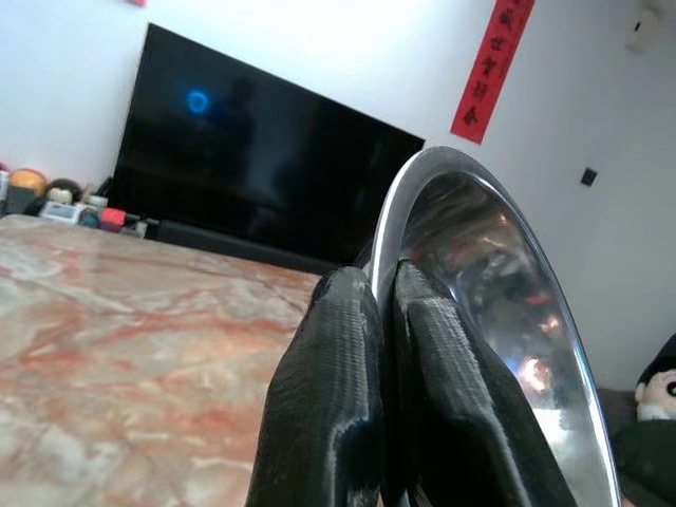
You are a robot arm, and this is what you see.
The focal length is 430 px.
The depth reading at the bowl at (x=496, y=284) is 20.5 centimetres.
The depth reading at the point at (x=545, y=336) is 21.1 centimetres.
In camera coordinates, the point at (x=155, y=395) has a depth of 45.3 centimetres.
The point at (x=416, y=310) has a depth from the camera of 7.4 centimetres.
